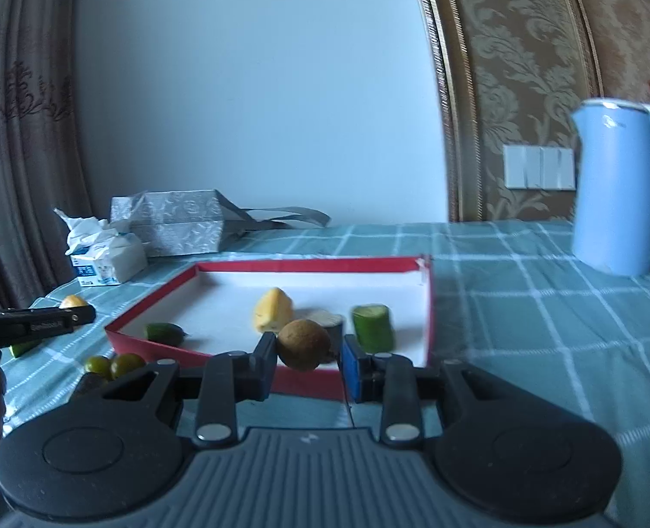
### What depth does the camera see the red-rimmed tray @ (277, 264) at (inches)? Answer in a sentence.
The camera is separated from the red-rimmed tray @ (277, 264) by 15.9 inches.

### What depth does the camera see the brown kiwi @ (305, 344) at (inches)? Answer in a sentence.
The camera is separated from the brown kiwi @ (305, 344) by 4.9 inches.

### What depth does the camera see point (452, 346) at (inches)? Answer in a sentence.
The camera is separated from point (452, 346) by 9.9 inches.

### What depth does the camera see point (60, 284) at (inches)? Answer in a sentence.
The camera is separated from point (60, 284) by 32.5 inches.

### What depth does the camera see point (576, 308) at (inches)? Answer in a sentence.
The camera is separated from point (576, 308) by 10.3 inches.

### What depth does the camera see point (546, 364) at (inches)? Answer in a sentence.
The camera is separated from point (546, 364) by 8.0 inches.

